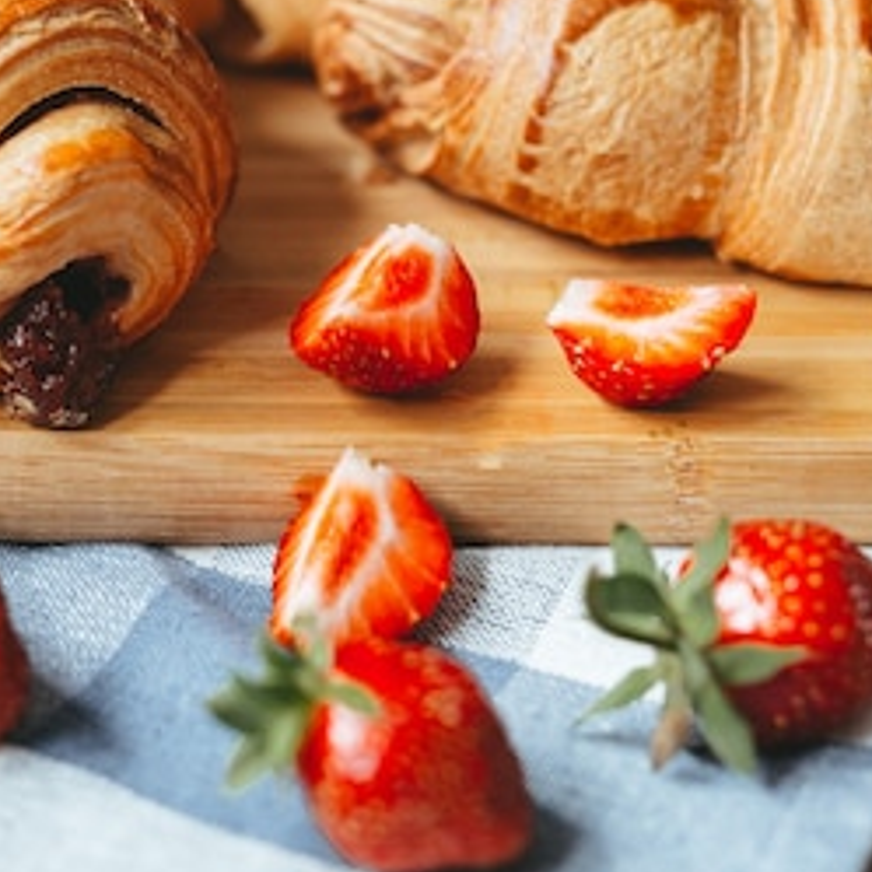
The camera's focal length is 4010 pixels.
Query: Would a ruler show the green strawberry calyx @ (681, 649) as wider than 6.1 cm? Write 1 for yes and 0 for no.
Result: 0
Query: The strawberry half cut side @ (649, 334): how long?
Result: 2.5 cm, roughly.
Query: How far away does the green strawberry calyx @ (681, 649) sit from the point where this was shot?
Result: 47.6 cm, roughly.
